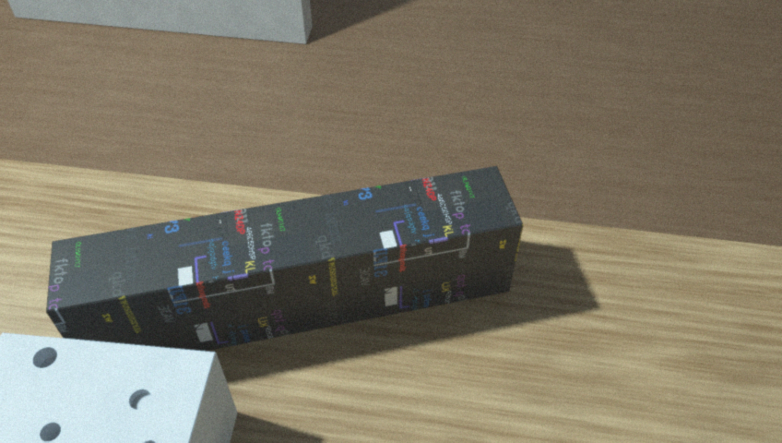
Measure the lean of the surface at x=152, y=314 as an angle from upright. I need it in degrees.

0

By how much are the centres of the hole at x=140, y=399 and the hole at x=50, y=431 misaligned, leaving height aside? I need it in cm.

4.0

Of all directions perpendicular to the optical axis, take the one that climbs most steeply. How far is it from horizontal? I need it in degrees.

40

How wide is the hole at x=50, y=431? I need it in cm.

0.9

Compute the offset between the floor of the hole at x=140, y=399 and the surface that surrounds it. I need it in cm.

0.4

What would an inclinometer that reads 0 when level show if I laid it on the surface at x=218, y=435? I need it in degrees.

90

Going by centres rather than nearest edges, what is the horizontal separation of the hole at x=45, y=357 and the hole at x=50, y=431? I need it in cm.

4.0

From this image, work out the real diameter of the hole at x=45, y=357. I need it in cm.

1.1

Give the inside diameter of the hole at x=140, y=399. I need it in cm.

1.0

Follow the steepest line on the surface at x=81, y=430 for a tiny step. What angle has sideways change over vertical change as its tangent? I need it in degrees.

90

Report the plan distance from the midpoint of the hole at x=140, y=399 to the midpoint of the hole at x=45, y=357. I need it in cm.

5.5

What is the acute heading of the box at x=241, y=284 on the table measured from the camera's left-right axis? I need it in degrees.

13

